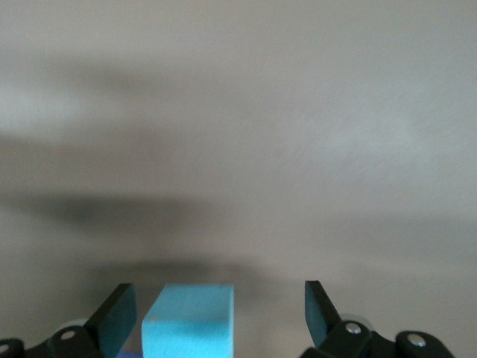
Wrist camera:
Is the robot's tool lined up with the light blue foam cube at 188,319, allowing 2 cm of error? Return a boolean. False
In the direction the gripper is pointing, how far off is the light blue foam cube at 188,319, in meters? 0.023 m.
